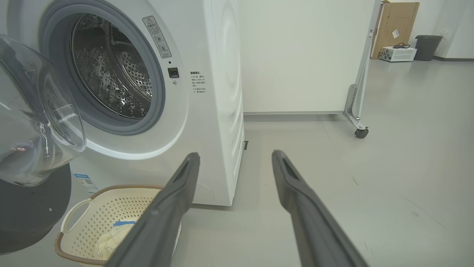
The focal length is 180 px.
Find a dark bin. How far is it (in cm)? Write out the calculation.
Position in the image: (428, 41)
Edge pixels: (415, 47), (436, 48)
Apparent size = √((436 − 415)² + (48 − 47)²) = 21 px
Real size ≈ 27.0 cm
Depth = focal length × real size ÷ apparent size = 180 × 27.0 ÷ 21 = 231.4 cm
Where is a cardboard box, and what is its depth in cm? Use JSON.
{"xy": [397, 13], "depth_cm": 219.4}
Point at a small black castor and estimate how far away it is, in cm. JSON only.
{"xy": [361, 132], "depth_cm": 92.9}
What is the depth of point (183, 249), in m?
0.529
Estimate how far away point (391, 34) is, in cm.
231.0
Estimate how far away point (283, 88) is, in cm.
102.6
